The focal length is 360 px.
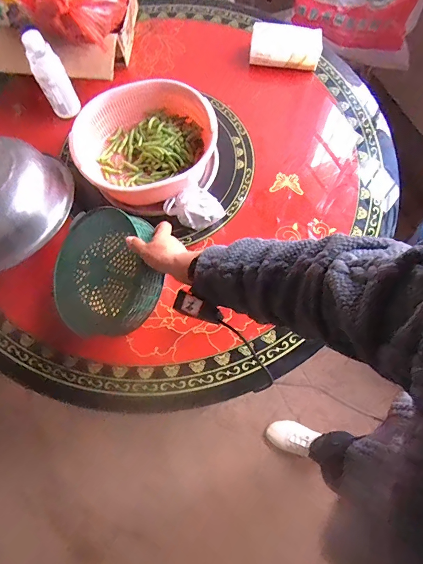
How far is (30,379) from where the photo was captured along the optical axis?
0.705 m

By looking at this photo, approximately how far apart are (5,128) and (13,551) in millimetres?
1318

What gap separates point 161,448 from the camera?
1186mm

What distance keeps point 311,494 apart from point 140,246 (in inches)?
40.15

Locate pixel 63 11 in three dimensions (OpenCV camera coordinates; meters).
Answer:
(-0.320, -0.584, 0.768)

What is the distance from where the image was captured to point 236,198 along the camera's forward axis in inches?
32.55

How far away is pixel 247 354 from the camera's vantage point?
0.714m

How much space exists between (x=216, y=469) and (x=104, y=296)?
0.811m

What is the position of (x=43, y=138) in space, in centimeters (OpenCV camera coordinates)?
(-43.2, -36.9, 91.4)

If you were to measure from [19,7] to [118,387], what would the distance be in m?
0.888

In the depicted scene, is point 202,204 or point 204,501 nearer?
point 202,204

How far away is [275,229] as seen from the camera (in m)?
0.821

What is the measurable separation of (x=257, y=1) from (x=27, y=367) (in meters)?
1.386

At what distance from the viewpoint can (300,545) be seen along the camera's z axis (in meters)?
1.064

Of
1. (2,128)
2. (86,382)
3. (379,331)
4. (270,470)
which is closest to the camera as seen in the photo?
(379,331)

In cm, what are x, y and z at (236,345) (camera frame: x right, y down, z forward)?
(5.1, 13.1, 72.9)

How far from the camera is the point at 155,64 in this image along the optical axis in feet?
3.120

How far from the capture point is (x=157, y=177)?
82.4 cm

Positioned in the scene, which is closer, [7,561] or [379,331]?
[379,331]

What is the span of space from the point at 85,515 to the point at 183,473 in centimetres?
35.3

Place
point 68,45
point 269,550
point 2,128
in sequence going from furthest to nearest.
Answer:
1. point 269,550
2. point 2,128
3. point 68,45

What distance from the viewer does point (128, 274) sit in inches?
24.06

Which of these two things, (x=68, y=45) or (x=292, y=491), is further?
(x=292, y=491)
